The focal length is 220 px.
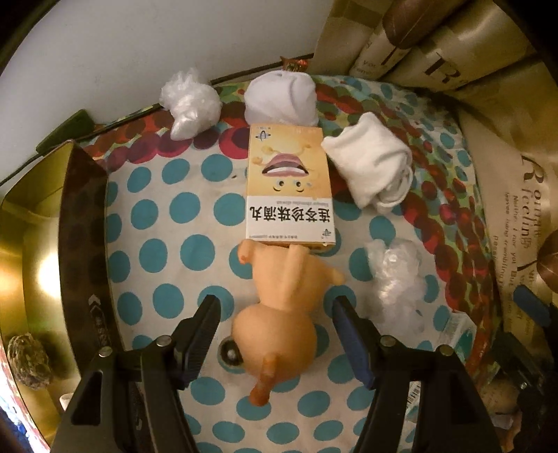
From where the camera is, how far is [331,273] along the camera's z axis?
103 mm

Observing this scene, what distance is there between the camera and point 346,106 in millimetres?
180

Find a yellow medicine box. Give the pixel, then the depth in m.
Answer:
[288,185], 0.119 m

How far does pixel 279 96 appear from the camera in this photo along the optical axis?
12.3 cm

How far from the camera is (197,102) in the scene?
0.13 m

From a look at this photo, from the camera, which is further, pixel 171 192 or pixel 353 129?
pixel 171 192

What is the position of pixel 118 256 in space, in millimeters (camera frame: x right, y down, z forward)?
(-118, 12, 129)

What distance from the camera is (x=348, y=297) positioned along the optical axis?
0.14 m

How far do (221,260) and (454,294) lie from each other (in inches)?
8.12

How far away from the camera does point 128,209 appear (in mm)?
138

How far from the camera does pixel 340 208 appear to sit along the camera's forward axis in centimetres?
15.2

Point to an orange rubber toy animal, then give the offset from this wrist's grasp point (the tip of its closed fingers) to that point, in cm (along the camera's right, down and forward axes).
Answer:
(279, 314), offset (0.2, -0.2, -4.1)

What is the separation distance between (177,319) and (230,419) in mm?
84

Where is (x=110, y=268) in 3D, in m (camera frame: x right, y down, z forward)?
(-0.126, 0.022, 0.126)

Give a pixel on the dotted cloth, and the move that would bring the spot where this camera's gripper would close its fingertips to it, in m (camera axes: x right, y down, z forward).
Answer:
(167, 216), offset (-0.077, -0.052, 0.009)

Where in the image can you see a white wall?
(122, 45)

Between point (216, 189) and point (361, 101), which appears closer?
point (216, 189)

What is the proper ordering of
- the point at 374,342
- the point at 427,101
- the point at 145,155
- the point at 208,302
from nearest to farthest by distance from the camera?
the point at 374,342 < the point at 208,302 < the point at 145,155 < the point at 427,101

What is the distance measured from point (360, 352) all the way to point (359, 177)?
0.307ft

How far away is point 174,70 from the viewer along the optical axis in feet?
0.48

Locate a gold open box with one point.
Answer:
[45,244]

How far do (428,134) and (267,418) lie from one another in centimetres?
33.1
